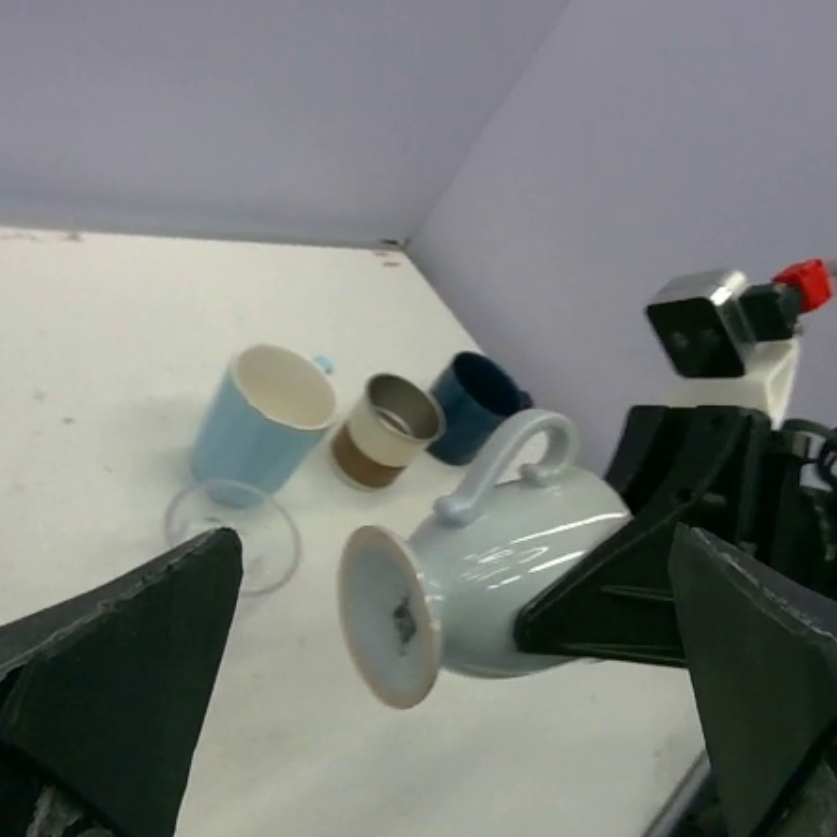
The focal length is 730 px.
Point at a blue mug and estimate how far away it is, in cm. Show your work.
Position in the image: (271, 440)
Edges: (241, 481), (297, 354)
Apparent size = sqrt((297 - 241)^2 + (481 - 354)^2) = 139 px
Real size ≈ 10.2 cm
Distance = focal length * real size / apparent size = 730 * 10.2 / 139 = 53.6 cm
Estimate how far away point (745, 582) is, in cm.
10.8
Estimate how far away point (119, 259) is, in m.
0.660
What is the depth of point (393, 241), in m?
1.029
